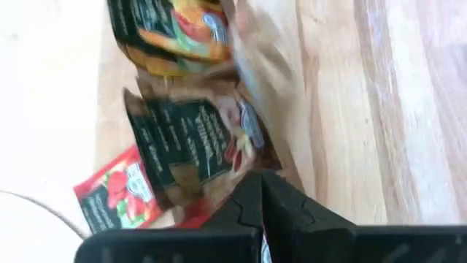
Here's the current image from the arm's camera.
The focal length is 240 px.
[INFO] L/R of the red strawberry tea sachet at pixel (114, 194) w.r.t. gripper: left
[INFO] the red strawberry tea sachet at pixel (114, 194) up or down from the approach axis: down
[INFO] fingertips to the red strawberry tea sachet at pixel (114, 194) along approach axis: 6.8 centimeters
